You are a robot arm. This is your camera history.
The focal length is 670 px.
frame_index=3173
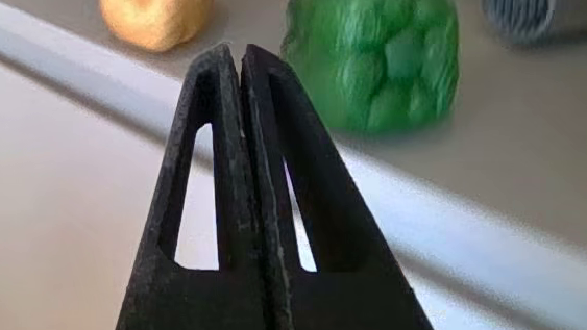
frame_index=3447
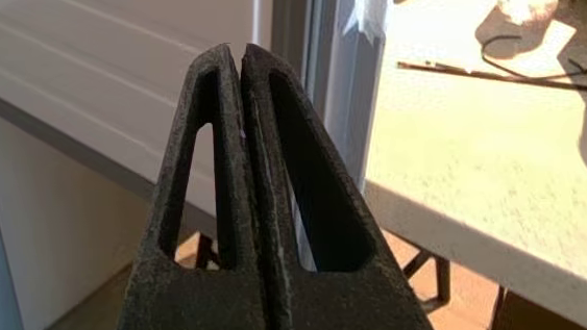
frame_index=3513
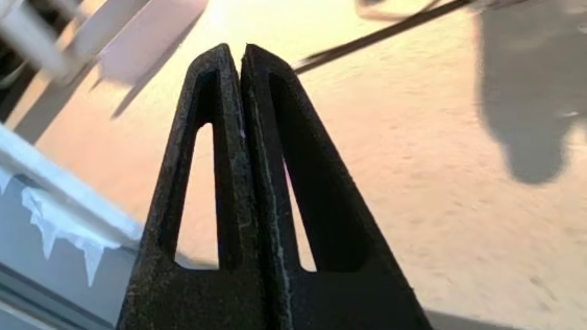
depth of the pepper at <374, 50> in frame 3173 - 29.1 centimetres
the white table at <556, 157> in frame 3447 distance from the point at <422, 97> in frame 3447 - 12.4 centimetres
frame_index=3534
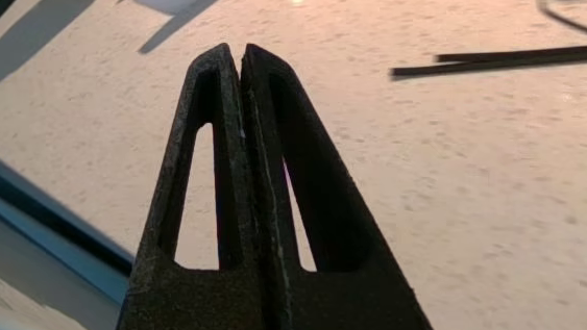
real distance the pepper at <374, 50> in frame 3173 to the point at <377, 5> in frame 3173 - 1.9 centimetres
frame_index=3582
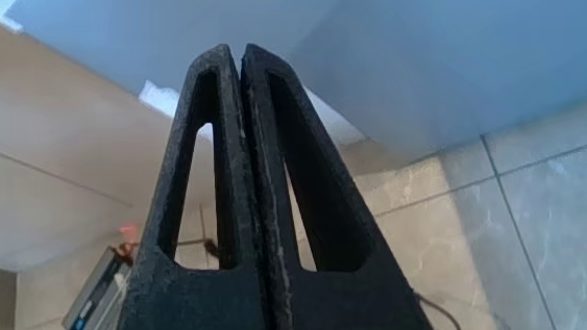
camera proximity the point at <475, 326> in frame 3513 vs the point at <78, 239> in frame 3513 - the point at <78, 239> in frame 3513
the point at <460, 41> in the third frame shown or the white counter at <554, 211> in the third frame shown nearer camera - the white counter at <554, 211> in the third frame shown
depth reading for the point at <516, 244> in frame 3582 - 120.9 centimetres
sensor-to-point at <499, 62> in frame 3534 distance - 40.7 centimetres
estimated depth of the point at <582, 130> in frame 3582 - 120.6 centimetres
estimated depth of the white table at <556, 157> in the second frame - 59.8 centimetres
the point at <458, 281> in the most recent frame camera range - 124.1 centimetres
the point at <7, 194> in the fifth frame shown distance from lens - 118.8 centimetres
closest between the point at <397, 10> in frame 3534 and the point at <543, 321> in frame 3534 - the point at <543, 321> in frame 3534
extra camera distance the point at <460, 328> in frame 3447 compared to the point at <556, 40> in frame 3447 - 77.5 centimetres
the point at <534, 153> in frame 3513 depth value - 47.0 centimetres
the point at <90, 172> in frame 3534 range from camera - 48.0 centimetres
